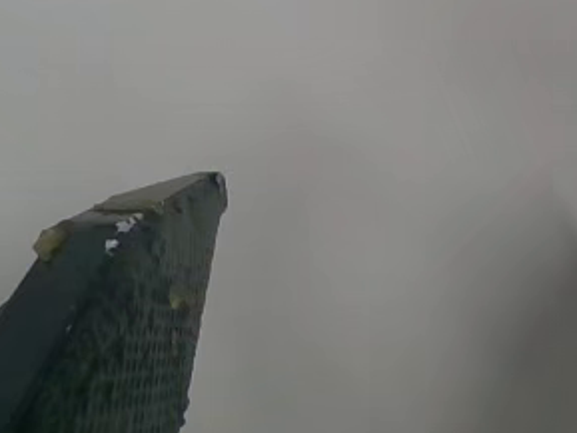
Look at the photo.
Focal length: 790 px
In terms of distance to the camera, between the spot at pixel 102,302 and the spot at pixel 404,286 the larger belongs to the spot at pixel 404,286.
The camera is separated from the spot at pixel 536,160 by 12.9 cm.
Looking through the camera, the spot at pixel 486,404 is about 11.2 cm away.
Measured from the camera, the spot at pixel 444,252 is 12.2 cm away.
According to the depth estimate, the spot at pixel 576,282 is 11.9 cm from the camera.
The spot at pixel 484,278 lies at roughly 12.0 cm from the camera.
